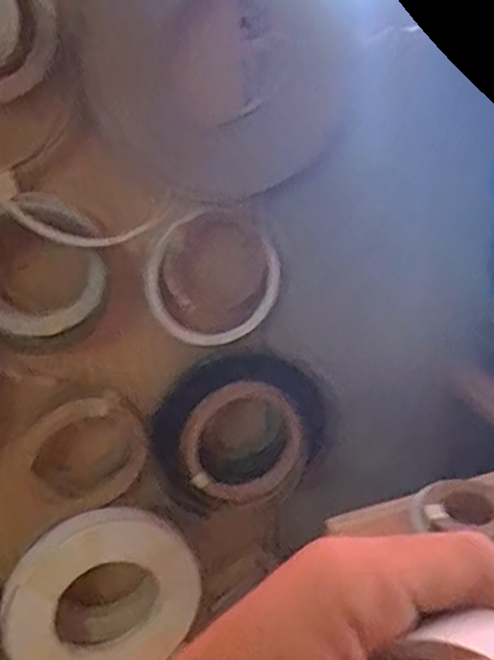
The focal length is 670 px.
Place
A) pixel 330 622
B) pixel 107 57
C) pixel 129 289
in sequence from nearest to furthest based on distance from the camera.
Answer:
pixel 330 622, pixel 107 57, pixel 129 289

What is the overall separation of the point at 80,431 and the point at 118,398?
67mm

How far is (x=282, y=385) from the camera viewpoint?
1057 millimetres

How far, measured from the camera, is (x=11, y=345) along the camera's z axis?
866 mm

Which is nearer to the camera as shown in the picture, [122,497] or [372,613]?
[372,613]

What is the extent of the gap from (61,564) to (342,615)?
33.41 inches

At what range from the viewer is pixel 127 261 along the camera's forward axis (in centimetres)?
89.2

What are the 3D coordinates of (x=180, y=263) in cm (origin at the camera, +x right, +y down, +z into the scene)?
(-9.3, -9.3, 93.5)

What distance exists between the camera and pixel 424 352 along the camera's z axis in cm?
109.2

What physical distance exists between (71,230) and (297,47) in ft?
1.32

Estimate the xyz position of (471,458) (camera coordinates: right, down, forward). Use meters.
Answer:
(0.363, 0.207, 1.095)

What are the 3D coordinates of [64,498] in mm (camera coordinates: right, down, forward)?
(-262, 241, 980)

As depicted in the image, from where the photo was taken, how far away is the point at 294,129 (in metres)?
0.95

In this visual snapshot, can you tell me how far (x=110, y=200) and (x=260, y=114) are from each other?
0.790ft

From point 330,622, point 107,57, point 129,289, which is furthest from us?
point 129,289

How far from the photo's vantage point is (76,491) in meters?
0.98

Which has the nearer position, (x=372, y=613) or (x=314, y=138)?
(x=372, y=613)

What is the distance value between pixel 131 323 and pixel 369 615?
0.77 meters

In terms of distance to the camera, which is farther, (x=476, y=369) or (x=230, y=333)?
(x=476, y=369)

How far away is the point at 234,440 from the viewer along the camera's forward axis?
99.7cm

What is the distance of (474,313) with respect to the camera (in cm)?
108.6

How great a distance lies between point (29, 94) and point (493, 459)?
2.852ft

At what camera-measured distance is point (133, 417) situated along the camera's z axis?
0.98m
